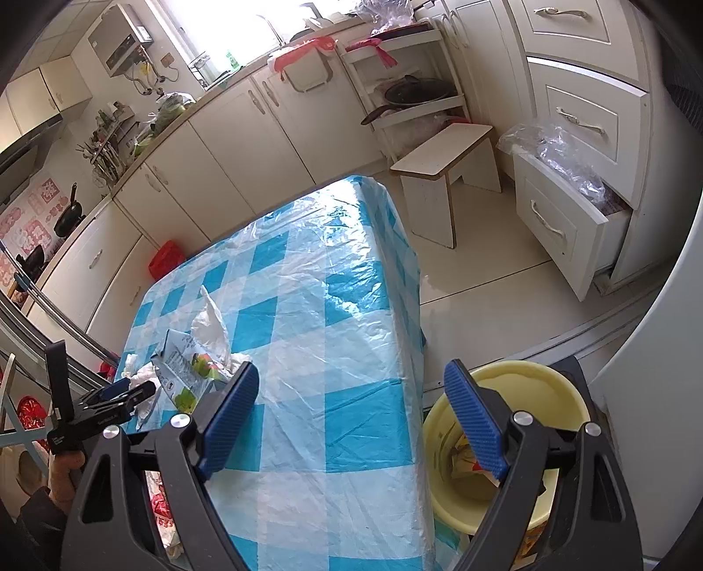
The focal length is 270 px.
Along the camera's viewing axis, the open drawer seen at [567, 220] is 38.7 cm out.
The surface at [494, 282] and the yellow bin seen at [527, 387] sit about 41.4 cm from each other.
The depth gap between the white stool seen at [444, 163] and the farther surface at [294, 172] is 58.3 cm.
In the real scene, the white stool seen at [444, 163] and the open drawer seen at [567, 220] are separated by 35.1 cm, point to point.
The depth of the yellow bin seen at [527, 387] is 28.8 cm.
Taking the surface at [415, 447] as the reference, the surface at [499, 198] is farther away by 68.4 cm.
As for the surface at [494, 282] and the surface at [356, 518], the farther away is the surface at [494, 282].
